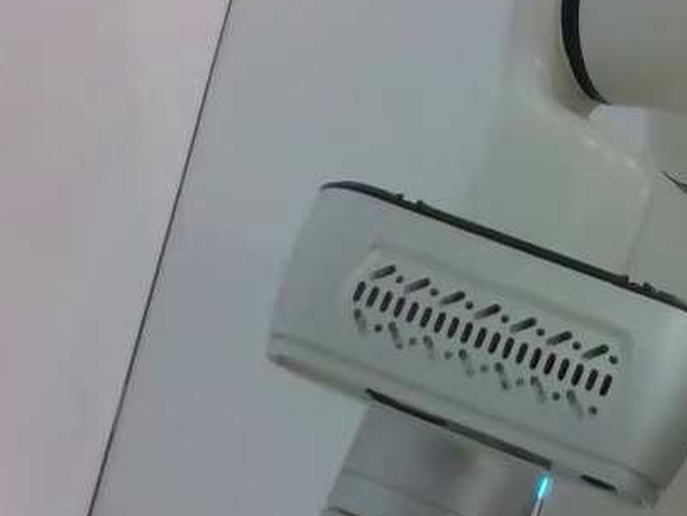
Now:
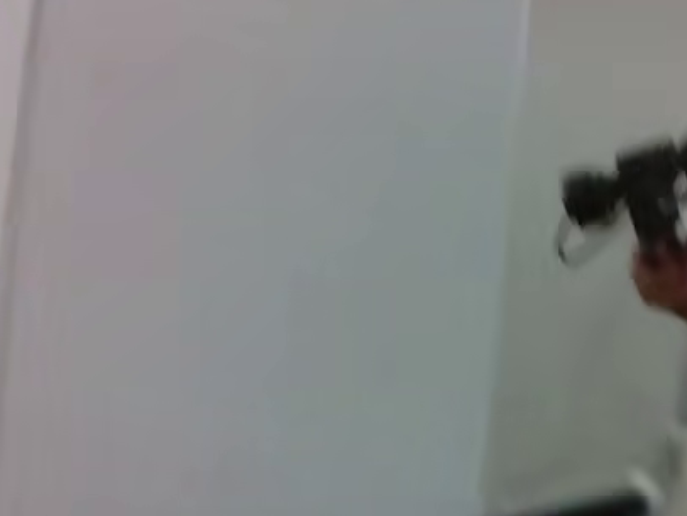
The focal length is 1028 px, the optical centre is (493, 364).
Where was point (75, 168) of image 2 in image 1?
[273, 26]
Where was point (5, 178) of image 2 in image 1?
[214, 27]
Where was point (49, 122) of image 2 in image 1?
out of view
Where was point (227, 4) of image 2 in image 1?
out of view
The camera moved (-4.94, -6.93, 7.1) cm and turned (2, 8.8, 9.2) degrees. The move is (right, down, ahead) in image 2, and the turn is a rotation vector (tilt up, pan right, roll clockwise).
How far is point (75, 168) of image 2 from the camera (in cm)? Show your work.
In image 1: (273, 26)
Lens distortion: small
With the camera's turn undone = (273, 26) rotated by (-2, -8.8, -9.2) degrees = (53, 103)
Disparity in y = 103 - 168 = -65 px
Pixels from centre = 103 - 364 = -261 px
Depth = (focal length × move down - pixels from centre × move ahead) / disparity = (1028 × (-6.93) - (-261) × 7.1) / (-65) = (-7124.04 - (-1853.1)) / (-65) = -5270.94 / (-65) = 81.1 cm
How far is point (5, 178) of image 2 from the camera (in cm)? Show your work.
In image 1: (214, 27)
Lens distortion: too large to triangulate
Depth ≈ 80.9 cm
